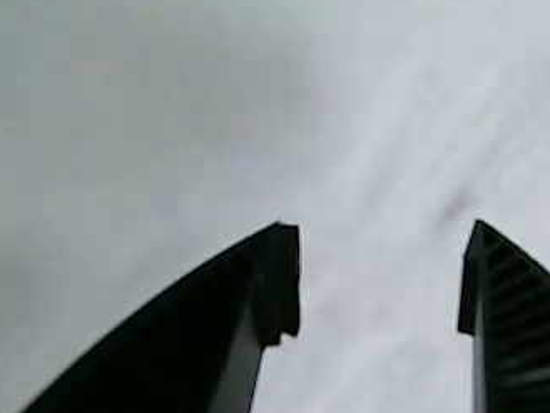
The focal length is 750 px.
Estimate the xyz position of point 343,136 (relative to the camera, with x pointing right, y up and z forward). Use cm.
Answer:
(1.7, 1.7, 18.4)

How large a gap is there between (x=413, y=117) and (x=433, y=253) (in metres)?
0.034

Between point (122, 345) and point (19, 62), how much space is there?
10.3 centimetres

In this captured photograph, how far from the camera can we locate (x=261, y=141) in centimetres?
18.3

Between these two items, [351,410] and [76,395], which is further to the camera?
[351,410]

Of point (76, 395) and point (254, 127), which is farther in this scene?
point (254, 127)

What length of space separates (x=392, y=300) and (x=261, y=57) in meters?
0.067

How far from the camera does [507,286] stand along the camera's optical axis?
0.373ft

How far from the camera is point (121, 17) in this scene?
7.33 inches

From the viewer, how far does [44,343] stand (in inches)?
6.89

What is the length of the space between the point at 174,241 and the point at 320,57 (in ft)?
0.188

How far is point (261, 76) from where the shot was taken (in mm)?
186

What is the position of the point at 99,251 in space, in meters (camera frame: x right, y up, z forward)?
(-0.040, -0.010, 0.178)

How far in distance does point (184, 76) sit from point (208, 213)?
0.034 metres

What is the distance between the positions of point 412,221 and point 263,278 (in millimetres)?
71

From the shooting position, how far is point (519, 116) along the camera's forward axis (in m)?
0.188

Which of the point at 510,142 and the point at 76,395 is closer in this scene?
the point at 76,395

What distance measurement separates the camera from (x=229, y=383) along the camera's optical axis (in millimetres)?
103

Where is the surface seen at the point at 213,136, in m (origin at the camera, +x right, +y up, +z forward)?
(-0.015, 0.017, 0.183)

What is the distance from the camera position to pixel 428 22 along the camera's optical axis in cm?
19.0

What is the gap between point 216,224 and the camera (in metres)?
0.180
